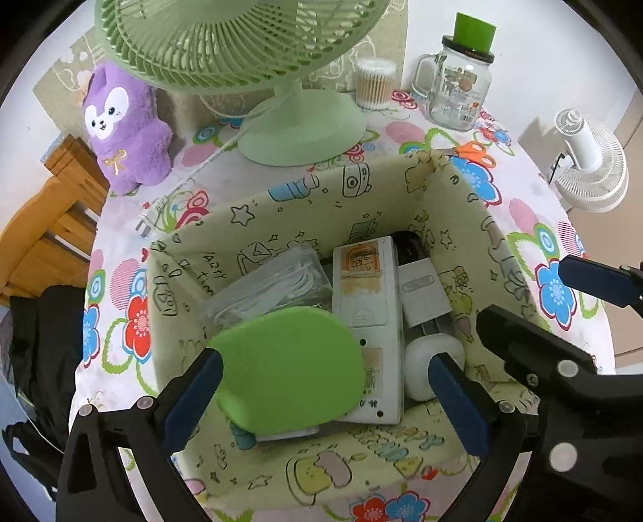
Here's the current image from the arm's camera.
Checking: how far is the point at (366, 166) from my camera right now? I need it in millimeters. It's 126 mm away.
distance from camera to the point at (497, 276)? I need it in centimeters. The depth is 11.3 cm.
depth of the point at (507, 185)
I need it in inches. Depth: 9.4 in.
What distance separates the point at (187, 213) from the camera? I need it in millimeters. It's roughly 250 mm from the lens.
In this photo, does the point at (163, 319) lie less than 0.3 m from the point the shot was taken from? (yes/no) yes
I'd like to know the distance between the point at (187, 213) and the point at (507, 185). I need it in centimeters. 40.4 cm
